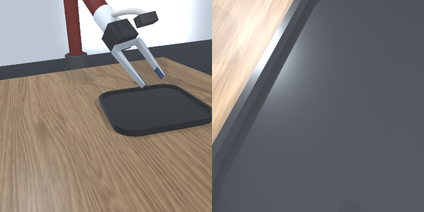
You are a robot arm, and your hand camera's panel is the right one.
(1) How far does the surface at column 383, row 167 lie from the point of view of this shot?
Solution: roughly 0.162 m
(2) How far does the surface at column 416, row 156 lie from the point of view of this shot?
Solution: roughly 0.165 m
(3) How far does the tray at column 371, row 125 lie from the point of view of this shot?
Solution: roughly 0.173 m
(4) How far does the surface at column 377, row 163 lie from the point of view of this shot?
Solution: roughly 0.164 m
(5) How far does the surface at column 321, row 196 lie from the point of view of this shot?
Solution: roughly 0.157 m
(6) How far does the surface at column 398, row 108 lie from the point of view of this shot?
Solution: roughly 0.177 m
